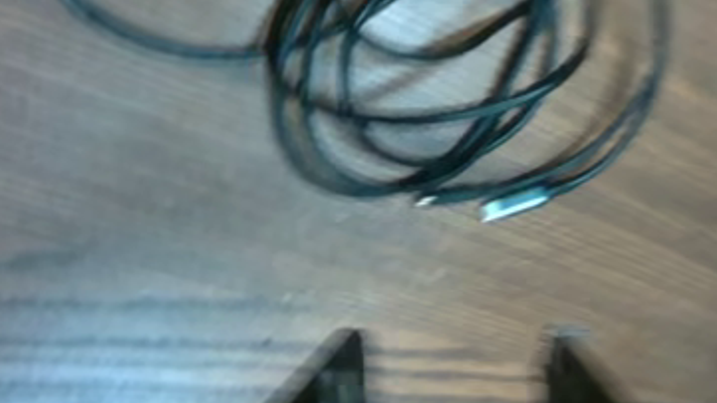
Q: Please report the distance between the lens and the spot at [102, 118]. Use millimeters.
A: 263 mm from the camera.
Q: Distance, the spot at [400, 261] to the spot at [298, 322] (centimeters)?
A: Around 5.1 cm.
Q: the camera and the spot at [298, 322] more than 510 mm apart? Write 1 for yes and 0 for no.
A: 0
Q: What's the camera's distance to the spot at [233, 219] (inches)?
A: About 11.0 in from the camera.
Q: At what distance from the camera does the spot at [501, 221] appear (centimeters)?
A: Around 30.2 cm.
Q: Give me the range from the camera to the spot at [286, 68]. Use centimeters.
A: It's 26.9 cm away.
